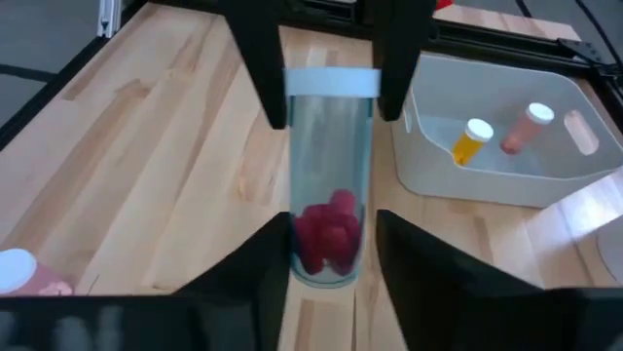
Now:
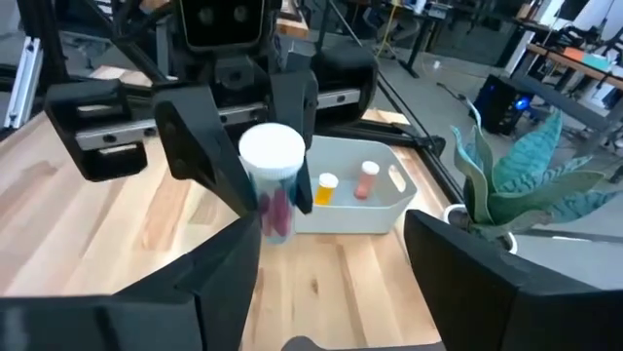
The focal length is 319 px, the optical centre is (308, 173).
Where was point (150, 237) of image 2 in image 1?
[247, 184]
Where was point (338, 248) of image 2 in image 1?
[477, 221]
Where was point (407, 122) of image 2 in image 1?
[578, 38]
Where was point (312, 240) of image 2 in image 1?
[443, 207]
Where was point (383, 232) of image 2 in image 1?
[540, 206]
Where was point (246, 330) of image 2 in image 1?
[360, 322]
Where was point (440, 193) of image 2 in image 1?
out of view
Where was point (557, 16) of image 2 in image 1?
out of view
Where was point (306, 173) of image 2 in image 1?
moved
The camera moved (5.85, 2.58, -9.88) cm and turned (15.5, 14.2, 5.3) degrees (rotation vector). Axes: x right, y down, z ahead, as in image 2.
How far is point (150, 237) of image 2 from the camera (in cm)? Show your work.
In image 1: (247, 184)
Lens distortion: small
With the camera's turn undone = (247, 184) rotated by (-15.5, -14.2, -5.3) degrees = (159, 289)
Shift in y = 289 - 237 = 52 px
Pixels from centre = 289 - 173 = 116 px
Depth = (focal length × move down - pixels from centre × move ahead) / shift = (319 × 2.58 - 116 × (-9.88)) / 52 = (823.02 - (-1146.08)) / 52 = 1969.1 / 52 = 37.9 cm
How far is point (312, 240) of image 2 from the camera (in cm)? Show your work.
In image 1: (443, 207)
Lens distortion: small
With the camera's turn undone = (443, 207) rotated by (-15.5, -14.2, -5.3) degrees = (368, 284)
Shift in x = 368 - 312 = 56 px
Pixels from centre = 368 - 308 = 60 px
Depth = (focal length × move right - pixels from centre × move ahead) / shift = (319 × 5.85 - 60 × (-9.88)) / 56 = (1866.15 - (-592.8)) / 56 = 2458.95 / 56 = 43.9 cm
